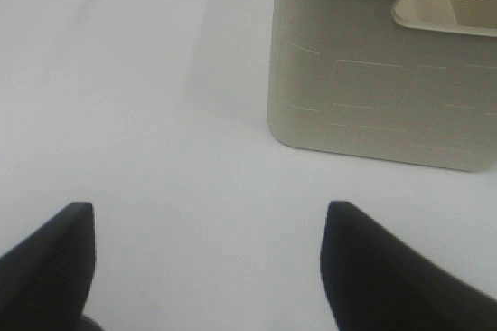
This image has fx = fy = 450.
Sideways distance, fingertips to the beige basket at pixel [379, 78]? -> My estimate is 13.1 cm to the right.
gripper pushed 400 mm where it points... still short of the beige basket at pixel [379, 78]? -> No.
